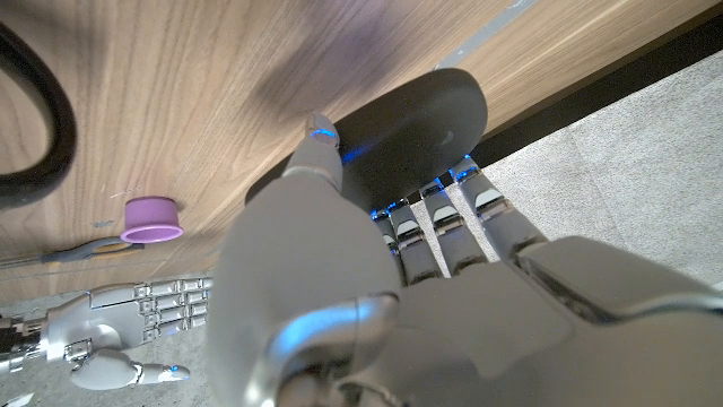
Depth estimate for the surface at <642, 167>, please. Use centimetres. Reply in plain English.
In camera coordinates, the surface at <642, 167> has a depth of 30.7 centimetres.

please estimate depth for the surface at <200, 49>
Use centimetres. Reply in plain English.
Seen from the camera, the surface at <200, 49> lies at a depth of 16.5 centimetres.

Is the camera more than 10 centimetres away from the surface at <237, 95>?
Yep

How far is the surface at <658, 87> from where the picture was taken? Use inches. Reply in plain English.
The estimated depth of the surface at <658, 87> from the camera is 11.6 inches.

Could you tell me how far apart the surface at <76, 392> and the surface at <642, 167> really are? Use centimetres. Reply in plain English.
In the real scene, the surface at <76, 392> and the surface at <642, 167> are separated by 113.0 centimetres, point to point.

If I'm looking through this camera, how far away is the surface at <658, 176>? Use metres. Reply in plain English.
The camera sees the surface at <658, 176> at a depth of 0.299 metres.

